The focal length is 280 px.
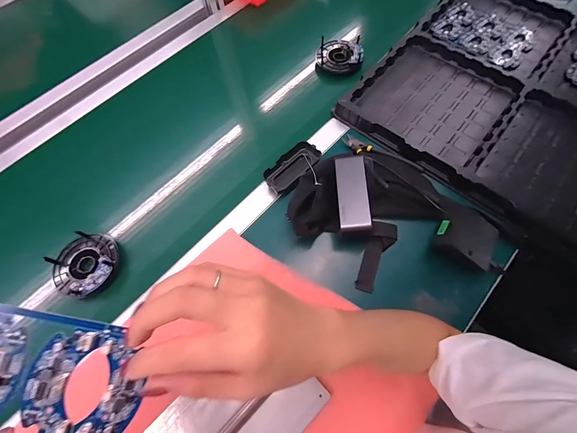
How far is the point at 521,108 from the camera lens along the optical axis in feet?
1.762

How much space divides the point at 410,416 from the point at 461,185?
0.361 metres

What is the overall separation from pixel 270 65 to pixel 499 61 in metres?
0.701

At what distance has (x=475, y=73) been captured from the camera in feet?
1.928

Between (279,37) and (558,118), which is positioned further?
(279,37)

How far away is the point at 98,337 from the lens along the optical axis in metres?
0.180

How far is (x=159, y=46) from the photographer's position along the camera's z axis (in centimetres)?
71.2

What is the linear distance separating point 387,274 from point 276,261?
174mm

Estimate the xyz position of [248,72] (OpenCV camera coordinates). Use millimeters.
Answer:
(-140, -504, 985)

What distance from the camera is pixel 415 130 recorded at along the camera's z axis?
0.537 meters

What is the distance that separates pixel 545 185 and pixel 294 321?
0.540 metres

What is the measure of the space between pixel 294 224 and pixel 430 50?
51.3 cm

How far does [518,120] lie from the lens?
0.526 metres

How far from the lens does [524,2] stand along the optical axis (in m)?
0.663

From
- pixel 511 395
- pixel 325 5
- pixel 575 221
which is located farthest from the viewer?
pixel 325 5

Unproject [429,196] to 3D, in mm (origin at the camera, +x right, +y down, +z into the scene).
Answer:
(226, -32, 454)

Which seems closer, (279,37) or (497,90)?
(497,90)

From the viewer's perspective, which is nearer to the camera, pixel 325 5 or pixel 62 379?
pixel 62 379

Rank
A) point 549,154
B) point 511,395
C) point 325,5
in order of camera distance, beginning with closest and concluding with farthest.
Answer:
point 511,395 → point 549,154 → point 325,5

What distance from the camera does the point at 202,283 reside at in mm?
173

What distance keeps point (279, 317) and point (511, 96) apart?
0.658 metres

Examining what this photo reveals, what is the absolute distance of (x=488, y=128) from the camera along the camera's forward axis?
0.534 m

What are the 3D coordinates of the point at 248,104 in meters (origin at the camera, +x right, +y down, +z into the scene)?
(-0.150, -0.418, 1.056)
